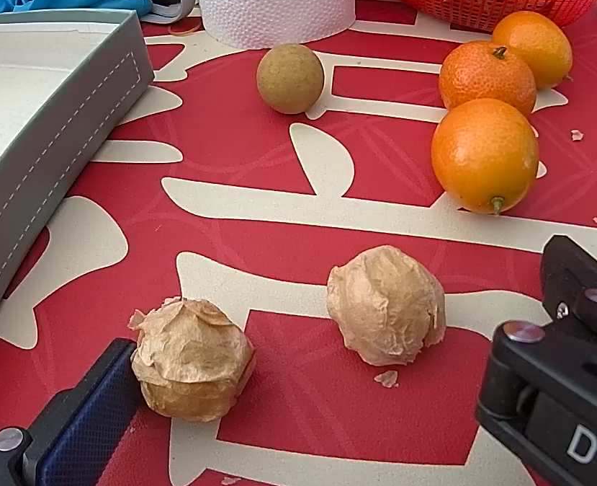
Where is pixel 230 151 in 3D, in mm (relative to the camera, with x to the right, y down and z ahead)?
(-25, -33, 159)

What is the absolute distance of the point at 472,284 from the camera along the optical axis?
0.124m

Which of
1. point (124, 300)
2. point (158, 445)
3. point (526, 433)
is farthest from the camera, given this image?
point (124, 300)

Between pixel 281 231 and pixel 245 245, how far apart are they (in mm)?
12

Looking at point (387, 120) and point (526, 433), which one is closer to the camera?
point (526, 433)

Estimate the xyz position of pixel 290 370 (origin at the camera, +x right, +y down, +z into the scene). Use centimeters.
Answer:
(-0.2, 3.4, 11.5)

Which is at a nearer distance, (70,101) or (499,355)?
(499,355)

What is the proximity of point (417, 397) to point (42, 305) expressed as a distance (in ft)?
0.391

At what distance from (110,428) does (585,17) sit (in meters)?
0.317

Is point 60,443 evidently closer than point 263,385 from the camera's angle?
Yes

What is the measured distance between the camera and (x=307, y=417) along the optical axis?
0.354ft

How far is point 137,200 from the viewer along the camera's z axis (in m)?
0.150

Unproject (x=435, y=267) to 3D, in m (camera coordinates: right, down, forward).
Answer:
(0.041, 0.008, 0.128)

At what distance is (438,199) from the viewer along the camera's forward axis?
0.142 m

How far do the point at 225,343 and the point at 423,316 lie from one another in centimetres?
4.6

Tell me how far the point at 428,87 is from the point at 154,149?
0.115 meters

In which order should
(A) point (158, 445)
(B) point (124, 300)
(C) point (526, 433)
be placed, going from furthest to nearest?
1. (B) point (124, 300)
2. (A) point (158, 445)
3. (C) point (526, 433)

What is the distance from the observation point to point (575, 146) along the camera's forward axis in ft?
0.499

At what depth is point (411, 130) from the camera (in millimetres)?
159

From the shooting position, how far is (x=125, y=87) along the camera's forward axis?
0.163m

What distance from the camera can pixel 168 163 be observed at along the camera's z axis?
0.159m

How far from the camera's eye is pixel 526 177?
0.118m

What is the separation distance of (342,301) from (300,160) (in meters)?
0.066
